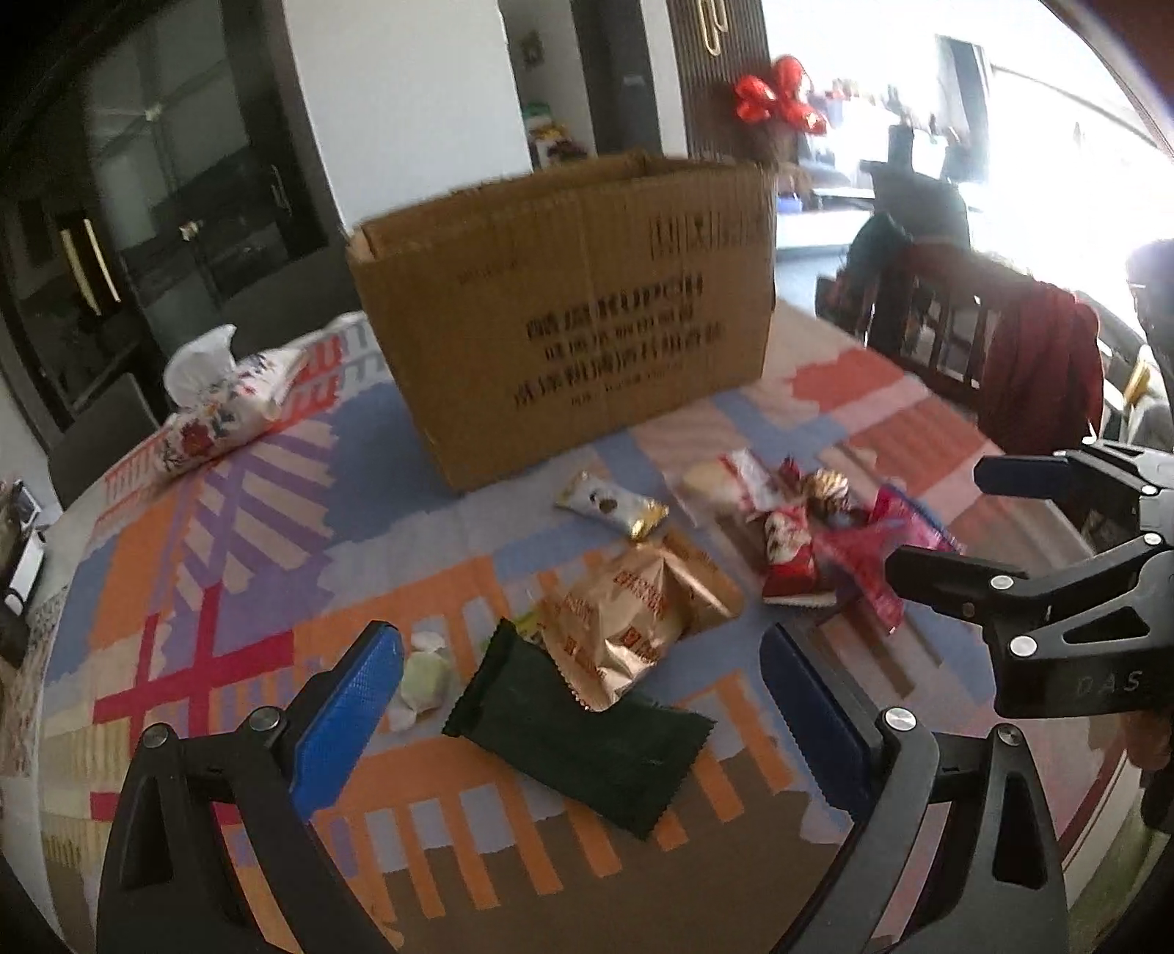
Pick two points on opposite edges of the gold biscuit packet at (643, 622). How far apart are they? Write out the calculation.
Actual size ≈ 4.1 cm
Endpoints: (603, 565), (665, 653)
Size in the image = √((665 - 603)² + (653 - 565)²) = 108 px
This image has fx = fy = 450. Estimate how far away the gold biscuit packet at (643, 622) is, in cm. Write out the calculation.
Distance from the camera = focal length × actual size / size in the image = 450 × 4.1 / 108 = 17.1 cm
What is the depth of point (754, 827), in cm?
12.7
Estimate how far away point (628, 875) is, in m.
0.12
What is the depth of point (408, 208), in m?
0.25
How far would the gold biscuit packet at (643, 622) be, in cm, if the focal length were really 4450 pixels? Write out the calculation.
Distance from the camera = focal length × actual size / size in the image = 4450 × 4.1 / 108 = 168.9 cm
